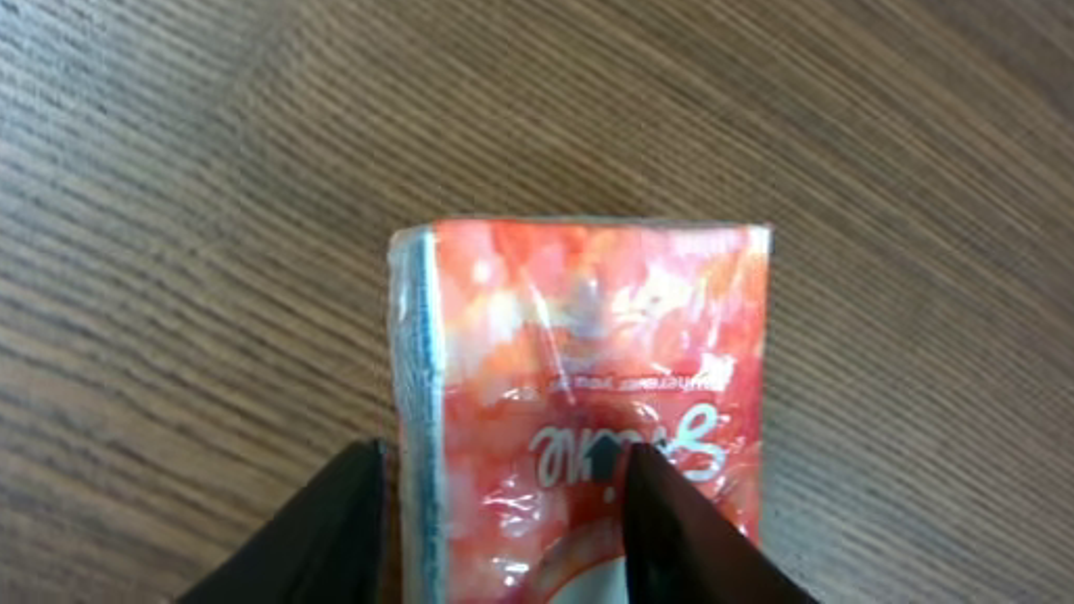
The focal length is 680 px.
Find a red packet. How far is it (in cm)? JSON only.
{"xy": [579, 324], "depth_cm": 8.7}
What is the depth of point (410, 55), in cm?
11.4
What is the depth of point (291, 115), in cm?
10.8
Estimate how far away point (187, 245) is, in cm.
10.3
